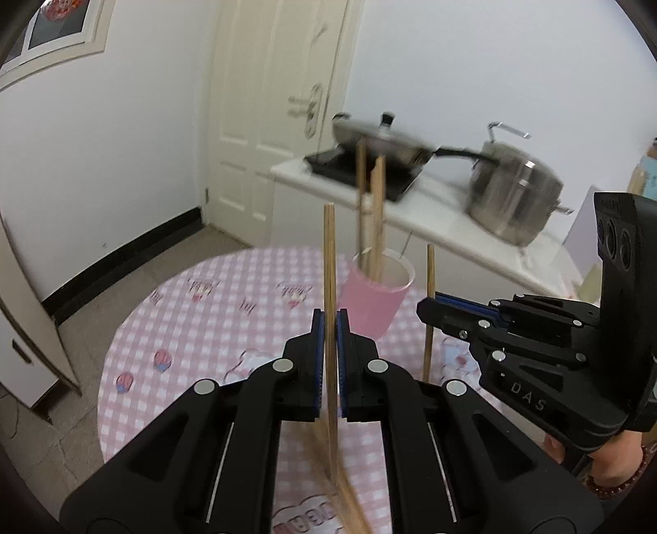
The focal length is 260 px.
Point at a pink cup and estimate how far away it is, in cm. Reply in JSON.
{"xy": [370, 303], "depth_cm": 29.7}
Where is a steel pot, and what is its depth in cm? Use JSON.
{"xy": [514, 195], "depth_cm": 49.6}
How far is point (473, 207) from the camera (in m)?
0.617
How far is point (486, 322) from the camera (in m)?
0.121
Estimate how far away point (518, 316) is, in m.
0.129
